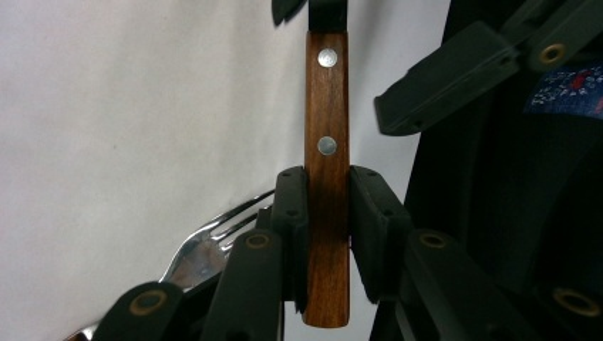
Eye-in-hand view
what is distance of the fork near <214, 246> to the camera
14.3 cm

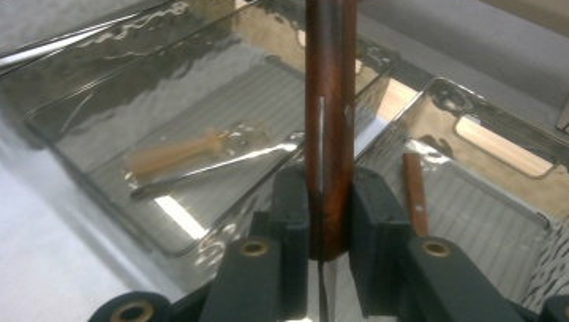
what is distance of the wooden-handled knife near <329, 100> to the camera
8.9 cm

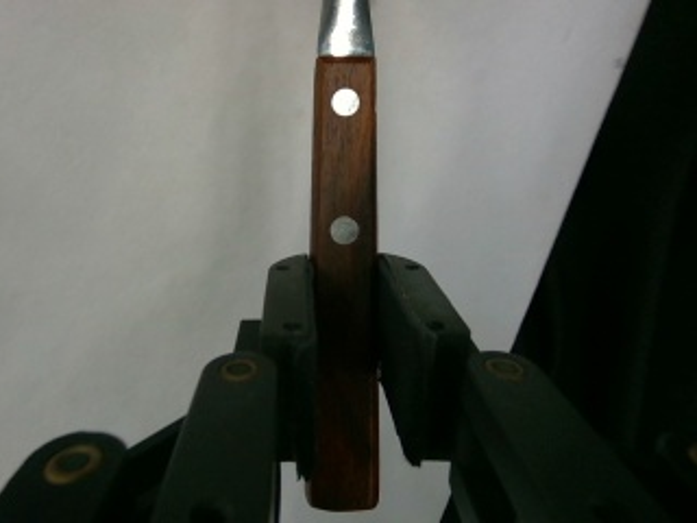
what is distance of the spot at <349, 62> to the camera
8.8 cm

